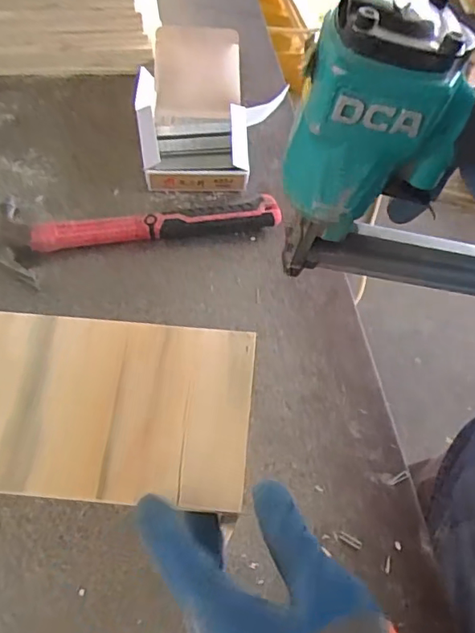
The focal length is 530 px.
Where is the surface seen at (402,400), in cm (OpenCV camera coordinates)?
(42.2, 21.5, 137.0)

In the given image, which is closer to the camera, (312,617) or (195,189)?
(312,617)

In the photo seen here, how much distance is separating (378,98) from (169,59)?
612 mm

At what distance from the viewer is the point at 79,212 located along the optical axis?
643 mm

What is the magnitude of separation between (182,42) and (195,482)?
2.191 ft

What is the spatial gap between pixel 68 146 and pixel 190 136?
0.167m

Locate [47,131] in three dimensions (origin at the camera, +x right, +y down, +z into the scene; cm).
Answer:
(-25.7, -25.0, 72.4)

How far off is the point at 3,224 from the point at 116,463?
39.6 centimetres

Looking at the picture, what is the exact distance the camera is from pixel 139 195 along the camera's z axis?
0.665m

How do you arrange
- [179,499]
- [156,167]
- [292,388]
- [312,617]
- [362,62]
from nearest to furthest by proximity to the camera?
1. [362,62]
2. [312,617]
3. [179,499]
4. [292,388]
5. [156,167]

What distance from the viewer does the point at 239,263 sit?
0.611 meters

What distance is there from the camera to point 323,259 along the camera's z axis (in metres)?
0.320

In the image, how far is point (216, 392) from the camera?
13.14 inches

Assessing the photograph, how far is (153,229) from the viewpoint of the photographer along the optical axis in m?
0.616

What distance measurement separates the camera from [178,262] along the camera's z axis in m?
0.613

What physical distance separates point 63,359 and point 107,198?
0.365 meters

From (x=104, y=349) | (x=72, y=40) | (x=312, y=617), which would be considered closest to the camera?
(x=312, y=617)

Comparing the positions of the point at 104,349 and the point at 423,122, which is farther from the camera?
the point at 104,349

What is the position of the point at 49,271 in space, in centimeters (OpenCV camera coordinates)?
(-21.4, -5.1, 60.6)

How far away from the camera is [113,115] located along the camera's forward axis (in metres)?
0.745

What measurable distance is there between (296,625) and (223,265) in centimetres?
41.6

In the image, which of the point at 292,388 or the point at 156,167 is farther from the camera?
the point at 156,167

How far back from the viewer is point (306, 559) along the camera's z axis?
27.4 centimetres
